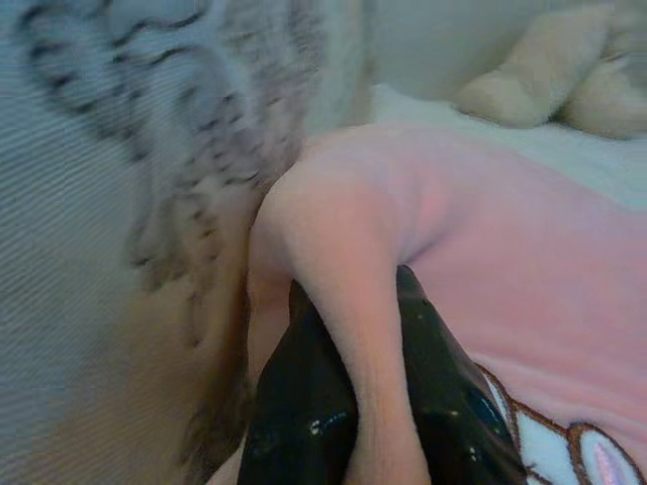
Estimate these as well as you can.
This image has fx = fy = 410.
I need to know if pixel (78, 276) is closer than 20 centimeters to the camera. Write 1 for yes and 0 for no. 1
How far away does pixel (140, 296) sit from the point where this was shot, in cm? 11.0 centimeters
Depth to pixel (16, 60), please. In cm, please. 7.5 centimeters
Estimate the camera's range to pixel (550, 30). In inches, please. 35.3 inches
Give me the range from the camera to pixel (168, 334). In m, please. 0.123 meters
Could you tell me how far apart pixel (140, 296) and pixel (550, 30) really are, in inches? 42.0 inches
